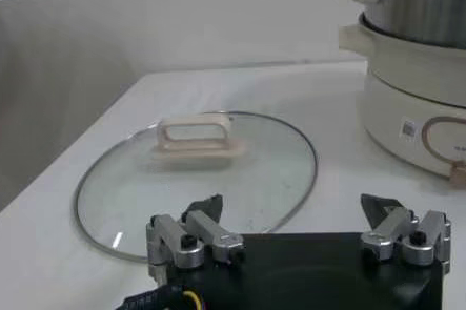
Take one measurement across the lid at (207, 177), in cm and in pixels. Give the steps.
Physical size ≈ 28.1 cm
Edge pixels: (74, 208), (315, 153)
Size in the image = sqrt((315 - 74)^2 + (208 - 153)^2) = 247 px
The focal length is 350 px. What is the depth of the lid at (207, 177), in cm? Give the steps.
Depth = focal length * physical size / size in the image = 350 * 28.1 / 247 = 39.8 cm
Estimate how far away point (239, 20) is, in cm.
71.3
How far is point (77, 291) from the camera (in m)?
0.282
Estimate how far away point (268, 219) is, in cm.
34.2
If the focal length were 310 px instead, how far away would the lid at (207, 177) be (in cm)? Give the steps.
Depth = focal length * physical size / size in the image = 310 * 28.1 / 247 = 35.3 cm
